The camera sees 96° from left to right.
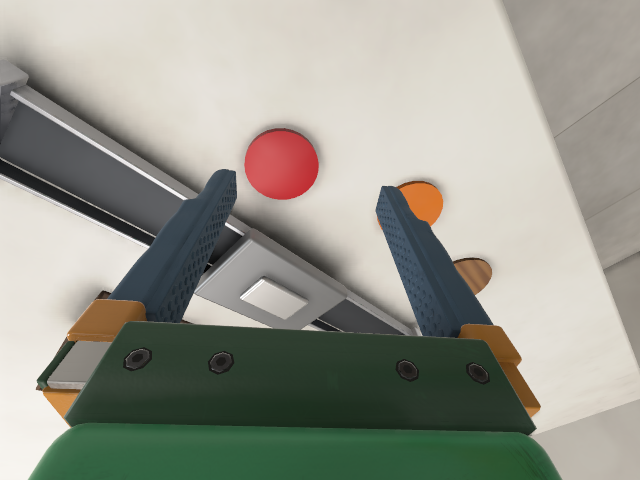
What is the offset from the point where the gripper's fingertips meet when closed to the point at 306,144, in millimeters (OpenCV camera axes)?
(-6, -59, 96)

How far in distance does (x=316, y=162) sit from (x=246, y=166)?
0.07 m

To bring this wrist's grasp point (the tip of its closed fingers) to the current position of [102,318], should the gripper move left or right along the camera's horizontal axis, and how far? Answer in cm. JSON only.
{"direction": "left", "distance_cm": 4.5}

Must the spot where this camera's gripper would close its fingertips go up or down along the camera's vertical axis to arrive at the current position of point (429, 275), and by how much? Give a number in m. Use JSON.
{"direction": "down", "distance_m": 0.040}

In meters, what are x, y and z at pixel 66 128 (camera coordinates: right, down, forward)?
(-0.188, -0.083, 0.215)

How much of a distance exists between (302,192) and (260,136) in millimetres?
68

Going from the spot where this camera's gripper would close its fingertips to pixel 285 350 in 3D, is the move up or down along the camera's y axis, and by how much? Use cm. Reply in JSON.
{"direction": "down", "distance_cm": 5.0}

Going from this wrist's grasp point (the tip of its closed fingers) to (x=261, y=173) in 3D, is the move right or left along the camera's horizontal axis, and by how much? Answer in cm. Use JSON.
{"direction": "left", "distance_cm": 4.9}

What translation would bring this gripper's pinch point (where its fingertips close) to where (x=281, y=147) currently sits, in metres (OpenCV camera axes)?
(-0.028, -0.055, 0.092)

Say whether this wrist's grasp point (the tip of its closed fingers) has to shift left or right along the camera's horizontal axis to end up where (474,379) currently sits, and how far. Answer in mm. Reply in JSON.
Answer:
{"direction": "right", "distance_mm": 38}

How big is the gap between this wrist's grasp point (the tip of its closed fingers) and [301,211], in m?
0.15

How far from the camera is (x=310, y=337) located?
0.06 meters

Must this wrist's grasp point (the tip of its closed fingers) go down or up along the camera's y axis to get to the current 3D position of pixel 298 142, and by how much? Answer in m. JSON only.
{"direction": "up", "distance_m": 0.060}

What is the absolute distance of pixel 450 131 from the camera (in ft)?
0.92

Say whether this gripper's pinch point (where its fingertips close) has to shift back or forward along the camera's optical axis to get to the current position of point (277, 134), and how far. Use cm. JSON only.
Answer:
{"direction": "forward", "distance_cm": 8.7}

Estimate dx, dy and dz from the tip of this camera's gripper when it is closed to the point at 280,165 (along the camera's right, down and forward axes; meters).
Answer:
(-0.030, -0.042, 0.103)

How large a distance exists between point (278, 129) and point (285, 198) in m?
0.07

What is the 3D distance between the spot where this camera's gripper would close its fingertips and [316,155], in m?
0.12

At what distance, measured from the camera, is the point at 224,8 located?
20.1 cm

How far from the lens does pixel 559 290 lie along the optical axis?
19.29 inches
